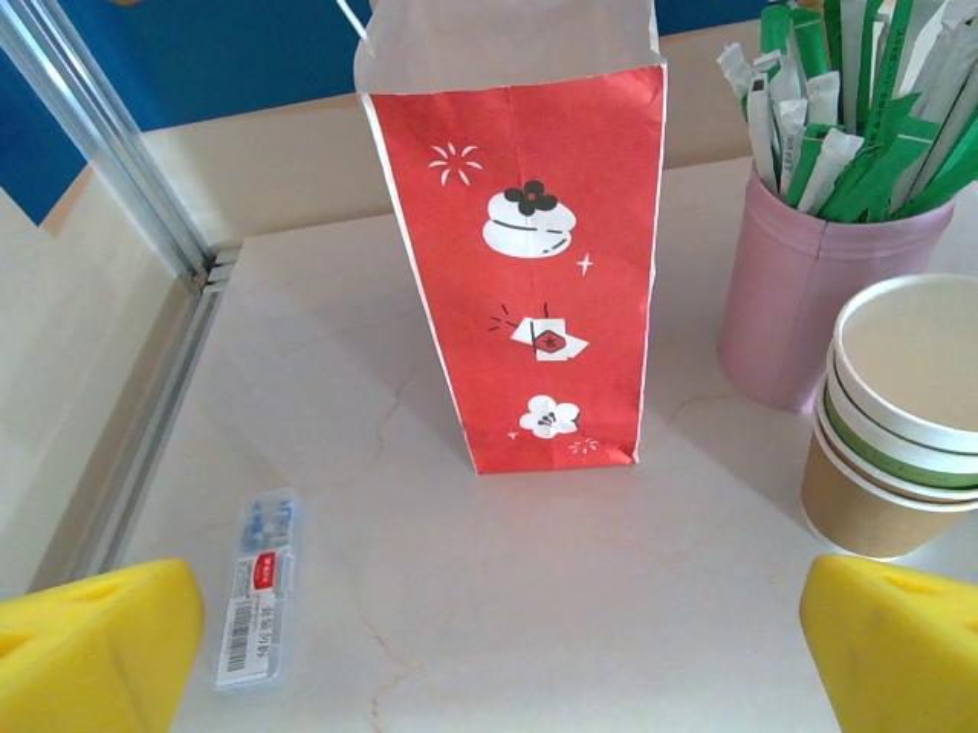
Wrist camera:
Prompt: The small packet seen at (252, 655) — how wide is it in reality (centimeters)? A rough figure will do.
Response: 4 cm

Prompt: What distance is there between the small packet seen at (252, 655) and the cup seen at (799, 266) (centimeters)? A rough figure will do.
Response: 37 cm

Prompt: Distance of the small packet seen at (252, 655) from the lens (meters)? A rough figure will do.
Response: 0.34 m

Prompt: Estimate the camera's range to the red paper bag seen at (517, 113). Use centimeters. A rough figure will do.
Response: 22 cm

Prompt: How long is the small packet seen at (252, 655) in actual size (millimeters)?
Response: 123 mm

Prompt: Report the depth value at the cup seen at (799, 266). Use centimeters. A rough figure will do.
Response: 32 cm

